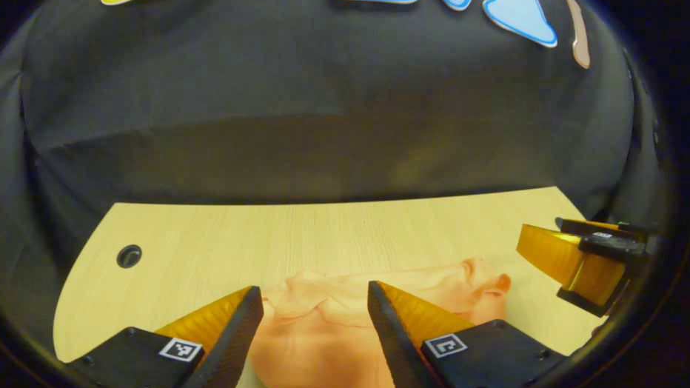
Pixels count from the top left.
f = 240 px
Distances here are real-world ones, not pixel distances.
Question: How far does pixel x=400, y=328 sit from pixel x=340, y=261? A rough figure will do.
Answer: About 9 inches

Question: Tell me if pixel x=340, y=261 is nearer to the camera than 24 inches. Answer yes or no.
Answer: Yes

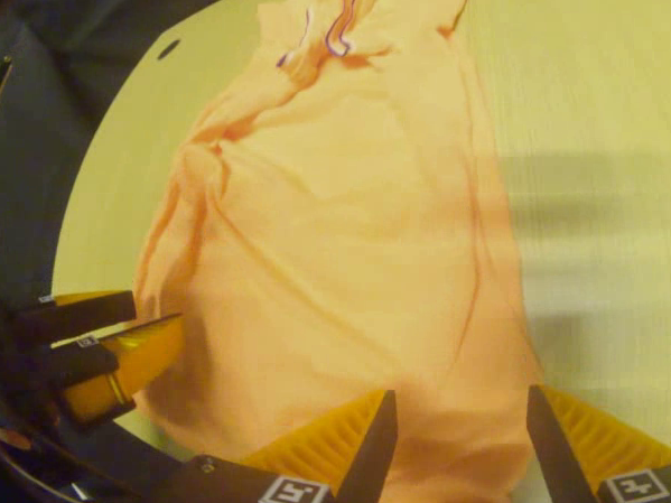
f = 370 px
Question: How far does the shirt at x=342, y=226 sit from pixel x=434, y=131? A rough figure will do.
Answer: About 3 inches

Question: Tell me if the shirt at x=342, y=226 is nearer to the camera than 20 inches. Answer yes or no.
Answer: Yes

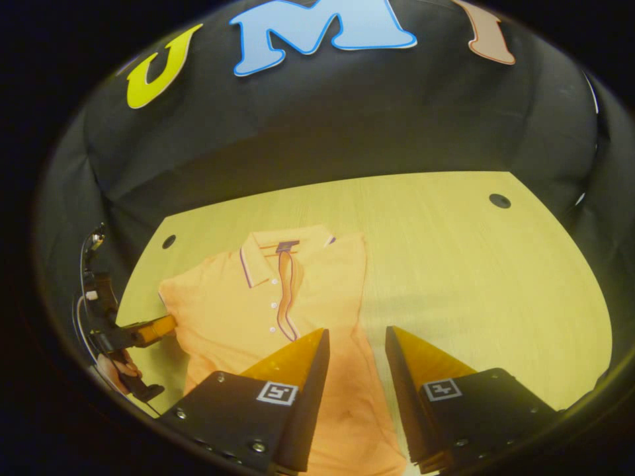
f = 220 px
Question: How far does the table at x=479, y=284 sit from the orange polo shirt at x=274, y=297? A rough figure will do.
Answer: About 12 inches

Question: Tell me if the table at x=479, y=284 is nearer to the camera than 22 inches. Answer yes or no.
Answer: Yes

